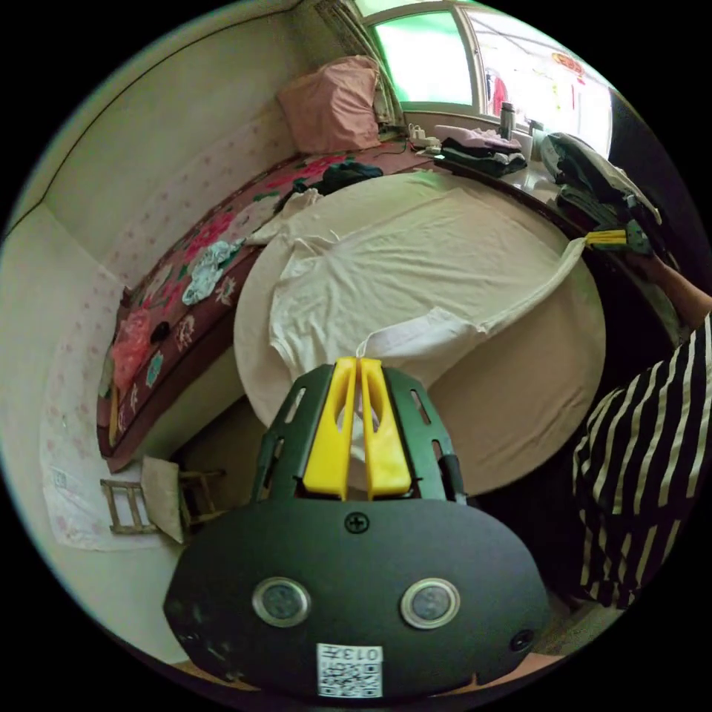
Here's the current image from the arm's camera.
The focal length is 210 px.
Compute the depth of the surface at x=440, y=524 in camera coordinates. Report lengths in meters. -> 0.043 m.
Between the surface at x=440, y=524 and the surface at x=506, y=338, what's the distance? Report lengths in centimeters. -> About 44.7 cm apart.
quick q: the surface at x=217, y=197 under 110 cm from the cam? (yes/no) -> no
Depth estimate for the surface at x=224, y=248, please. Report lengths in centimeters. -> 91.8 cm or so.
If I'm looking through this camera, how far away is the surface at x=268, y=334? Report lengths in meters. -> Roughly 0.520 m from the viewpoint.
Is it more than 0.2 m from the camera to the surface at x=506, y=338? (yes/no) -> yes
